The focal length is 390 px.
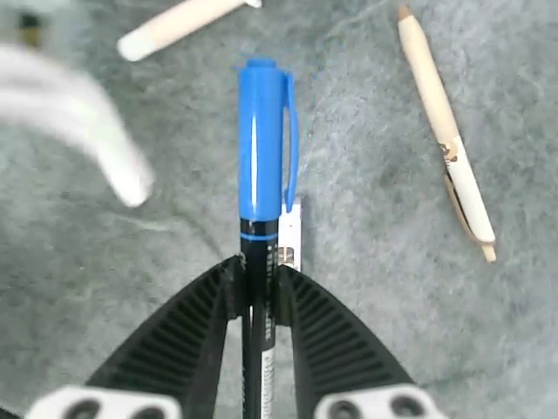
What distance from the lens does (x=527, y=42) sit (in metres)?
0.196

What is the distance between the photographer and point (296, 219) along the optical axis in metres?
0.217

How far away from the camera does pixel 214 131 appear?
0.207m

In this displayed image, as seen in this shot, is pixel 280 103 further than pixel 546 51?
No

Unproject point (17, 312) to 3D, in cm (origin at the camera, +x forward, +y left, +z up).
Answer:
(24.0, 16.5, -6.2)

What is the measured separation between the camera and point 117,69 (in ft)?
0.646

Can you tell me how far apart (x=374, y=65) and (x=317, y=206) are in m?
0.079

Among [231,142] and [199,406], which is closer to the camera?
[199,406]

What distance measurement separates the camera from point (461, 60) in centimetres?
19.8

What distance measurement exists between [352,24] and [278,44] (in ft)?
0.122

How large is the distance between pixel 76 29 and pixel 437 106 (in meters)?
0.182

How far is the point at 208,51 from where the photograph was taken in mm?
195

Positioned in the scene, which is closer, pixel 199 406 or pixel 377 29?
pixel 199 406

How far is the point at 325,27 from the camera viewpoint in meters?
0.192

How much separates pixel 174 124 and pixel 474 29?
0.517 feet

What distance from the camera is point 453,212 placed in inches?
8.80

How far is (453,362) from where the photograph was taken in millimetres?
254

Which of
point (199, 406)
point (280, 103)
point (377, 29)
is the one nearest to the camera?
point (199, 406)

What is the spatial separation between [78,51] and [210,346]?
16.9 centimetres

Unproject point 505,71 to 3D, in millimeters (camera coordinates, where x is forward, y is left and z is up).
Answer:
(200, -111, 70)

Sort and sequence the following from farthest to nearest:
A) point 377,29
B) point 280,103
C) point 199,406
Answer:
point 377,29, point 280,103, point 199,406

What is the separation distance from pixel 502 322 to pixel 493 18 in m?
0.175

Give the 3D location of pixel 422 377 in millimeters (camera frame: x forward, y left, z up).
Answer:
(256, -88, -109)
